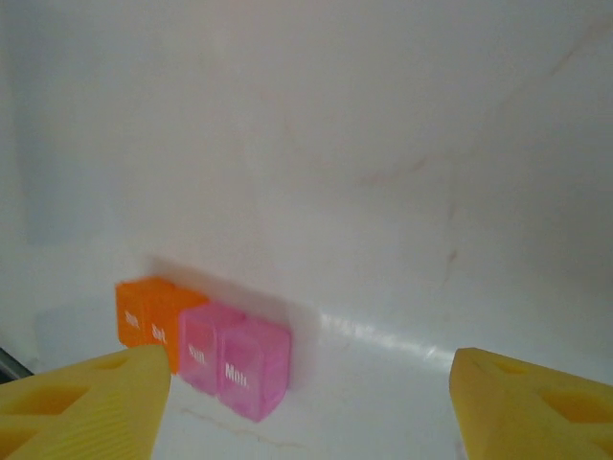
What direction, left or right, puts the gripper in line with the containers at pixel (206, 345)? left
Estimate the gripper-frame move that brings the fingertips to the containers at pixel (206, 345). left by 49mm, down by 58mm, forward by 66mm
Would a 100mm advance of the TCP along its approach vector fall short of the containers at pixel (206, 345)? no
